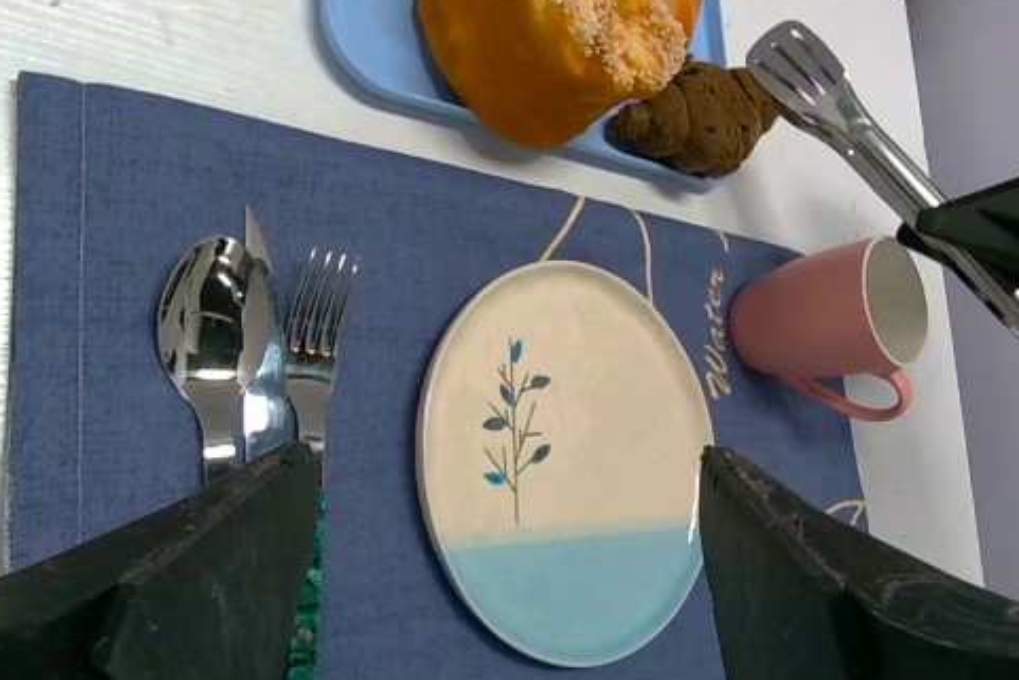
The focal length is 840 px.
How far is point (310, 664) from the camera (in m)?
0.325
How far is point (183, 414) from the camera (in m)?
0.311
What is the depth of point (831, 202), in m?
0.674
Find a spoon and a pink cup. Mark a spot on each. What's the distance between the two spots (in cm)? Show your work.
Spoon: at (215, 318), depth ≈ 30.4 cm
Pink cup: at (839, 310), depth ≈ 48.2 cm
Gap in the image plane ≈ 29.5 cm
Depth gap = 48.2 − 30.4 = 17.8 cm
Distance = √(gap in the image plane² + depth gap²) = √(29.5² + 17.8²) = 34.5 cm
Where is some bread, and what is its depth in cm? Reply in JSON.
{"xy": [558, 3], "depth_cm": 35.2}
